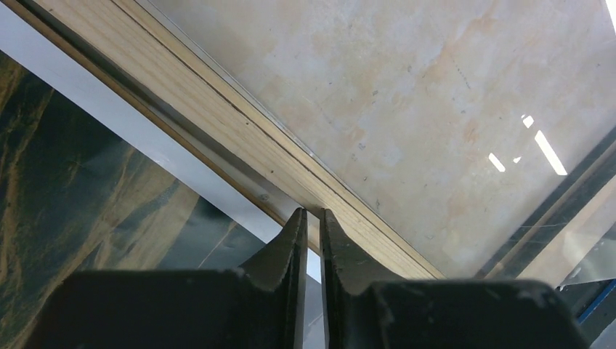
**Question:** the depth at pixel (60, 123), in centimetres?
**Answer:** Roughly 11.7 centimetres.

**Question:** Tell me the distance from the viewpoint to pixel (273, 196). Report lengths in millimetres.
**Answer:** I'd estimate 160 millimetres.

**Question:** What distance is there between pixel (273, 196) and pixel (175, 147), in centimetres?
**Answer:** Approximately 5.2 centimetres.

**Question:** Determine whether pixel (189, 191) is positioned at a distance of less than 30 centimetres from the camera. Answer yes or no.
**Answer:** yes

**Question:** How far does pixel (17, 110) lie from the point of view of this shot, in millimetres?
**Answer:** Approximately 112 millimetres.

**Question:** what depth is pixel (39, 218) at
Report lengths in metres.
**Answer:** About 0.127 metres from the camera.

